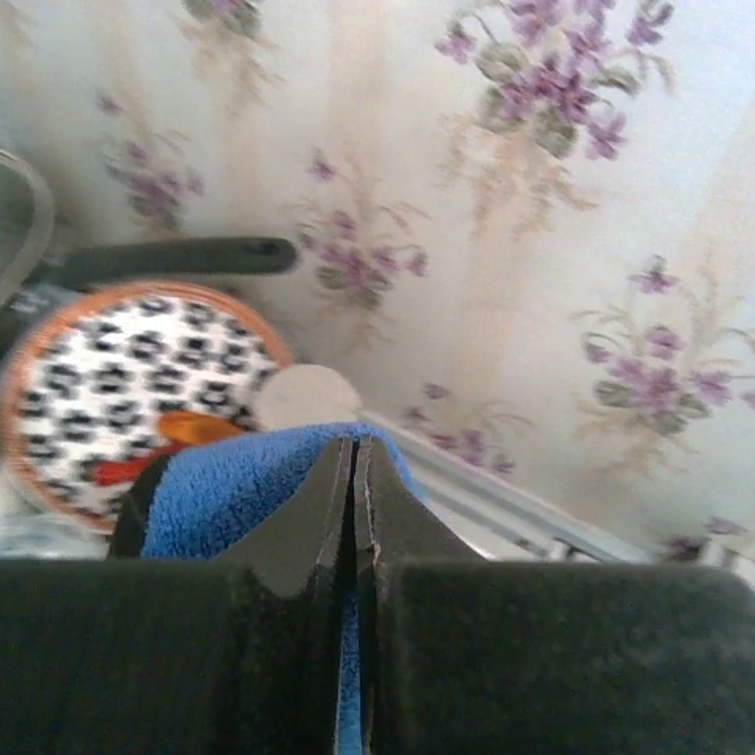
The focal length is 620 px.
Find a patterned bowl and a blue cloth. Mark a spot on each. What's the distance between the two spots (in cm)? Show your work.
Patterned bowl: at (136, 353), depth ≈ 48.7 cm
Blue cloth: at (219, 488), depth ≈ 13.5 cm
Gap across the image ≈ 15.0 cm
Depth gap = 48.7 − 13.5 = 35.2 cm
Distance = √(gap across the image² + depth gap²) = √(15.0² + 35.2²) = 38.3 cm
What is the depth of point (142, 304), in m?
0.49
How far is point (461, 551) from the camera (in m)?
0.08
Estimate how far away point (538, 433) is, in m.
0.47
